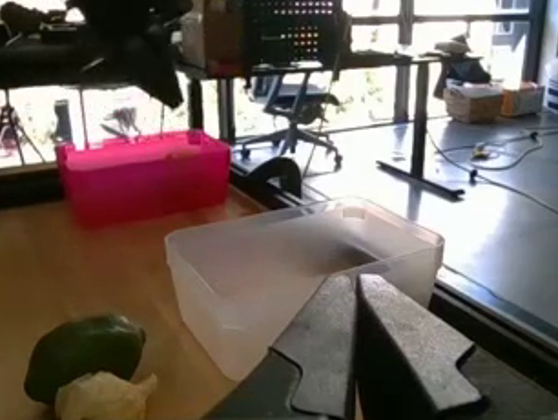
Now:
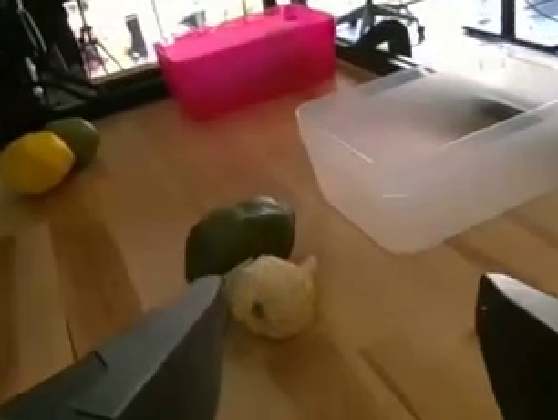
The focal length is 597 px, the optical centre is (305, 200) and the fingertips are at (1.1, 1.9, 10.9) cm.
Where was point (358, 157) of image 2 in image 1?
[206, 289]
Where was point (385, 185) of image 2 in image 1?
[227, 317]
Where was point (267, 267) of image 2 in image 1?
[101, 384]
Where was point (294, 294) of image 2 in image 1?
[123, 412]
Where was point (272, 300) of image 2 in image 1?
[100, 416]
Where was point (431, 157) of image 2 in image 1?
[273, 296]
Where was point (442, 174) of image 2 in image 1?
[279, 312]
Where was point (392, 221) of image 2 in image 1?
[230, 350]
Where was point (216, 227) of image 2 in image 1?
[62, 340]
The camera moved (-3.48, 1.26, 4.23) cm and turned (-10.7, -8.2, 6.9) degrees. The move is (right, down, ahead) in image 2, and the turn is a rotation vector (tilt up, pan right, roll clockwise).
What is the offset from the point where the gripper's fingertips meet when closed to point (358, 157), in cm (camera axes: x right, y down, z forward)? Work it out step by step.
Match in image 1: (206, 289)
Lens distortion: small
With the camera's turn undone = (206, 289) rotated by (10.7, 8.2, -6.9) degrees = (297, 182)
Disparity in x = 297 - 358 = -61 px
Pixels from centre = 297 - 305 = -8 px
Depth = (focal length * move right - pixels from centre * move ahead) / disparity = (597 * (-3.48) - (-8) * 4.23) / (-61) = (-2077.56 - (-33.84)) / (-61) = -2043.72 / (-61) = 33.5 cm
Right of the camera = (x - centre x) * depth / focal length = (358 - 305) * 33.5 / 597 = 3.0 cm
Down from the camera = (y - centre y) * depth / focal length = (157 - 200) * 33.5 / 597 = -2.4 cm
From the fingertips = (right, down, depth) - fingertips = (3.0, -2.4, 33.5) - (1.1, 1.9, 10.9) = (1.9, -4.3, 22.6) cm
Between the fingers? no
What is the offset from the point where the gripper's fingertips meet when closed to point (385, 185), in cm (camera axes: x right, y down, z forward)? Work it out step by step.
Match in image 1: (227, 317)
Lens distortion: small
With the camera's turn undone = (227, 317) rotated by (10.7, 8.2, -6.9) degrees = (321, 207)
Disparity in x = 321 - 385 = -64 px
Pixels from centre = 321 - 305 = 16 px
Depth = (focal length * move right - pixels from centre * move ahead) / disparity = (597 * (-3.48) - 16 * 4.23) / (-64) = (-2077.56 - 67.68) / (-64) = -2145.24 / (-64) = 33.5 cm
Right of the camera = (x - centre x) * depth / focal length = (385 - 305) * 33.5 / 597 = 4.5 cm
Down from the camera = (y - centre y) * depth / focal length = (185 - 200) * 33.5 / 597 = -0.8 cm
From the fingertips = (right, down, depth) - fingertips = (4.5, -0.8, 33.5) - (1.1, 1.9, 10.9) = (3.4, -2.7, 22.6) cm
Between the fingers? no
